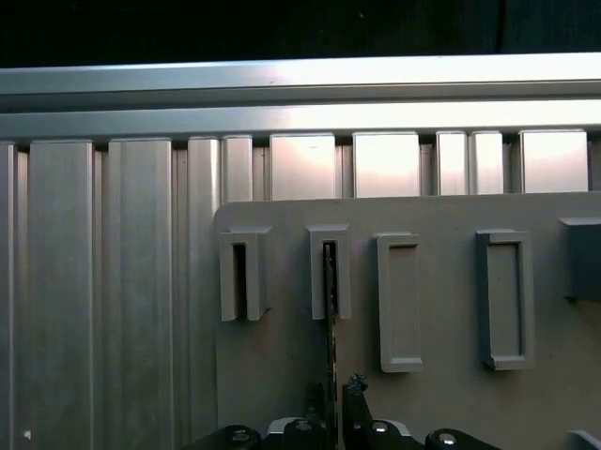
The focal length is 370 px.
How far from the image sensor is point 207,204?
17.7 cm

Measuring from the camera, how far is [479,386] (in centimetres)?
16.9

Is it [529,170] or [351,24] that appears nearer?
[529,170]

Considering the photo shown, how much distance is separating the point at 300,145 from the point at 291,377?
0.108 metres

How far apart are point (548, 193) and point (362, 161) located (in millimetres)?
87

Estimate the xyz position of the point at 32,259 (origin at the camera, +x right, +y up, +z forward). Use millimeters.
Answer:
(-129, -14, 178)

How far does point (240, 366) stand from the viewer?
6.81 inches

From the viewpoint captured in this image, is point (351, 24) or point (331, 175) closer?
point (331, 175)

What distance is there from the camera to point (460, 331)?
16.9cm

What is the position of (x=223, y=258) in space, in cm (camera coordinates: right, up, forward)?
(-3.0, -1.1, 14.8)

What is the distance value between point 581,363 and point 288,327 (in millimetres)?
135

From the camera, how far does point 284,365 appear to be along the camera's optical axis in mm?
172

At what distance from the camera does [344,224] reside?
0.559ft

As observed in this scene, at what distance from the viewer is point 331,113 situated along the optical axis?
176mm

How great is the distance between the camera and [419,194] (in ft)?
0.576

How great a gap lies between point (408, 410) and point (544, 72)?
17.1 centimetres

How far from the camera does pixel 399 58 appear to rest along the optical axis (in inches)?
6.91

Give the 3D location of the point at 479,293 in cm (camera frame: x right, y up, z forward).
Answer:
(8.1, -2.9, 16.7)

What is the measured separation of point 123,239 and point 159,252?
0.019 meters

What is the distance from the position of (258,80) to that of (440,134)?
0.296ft
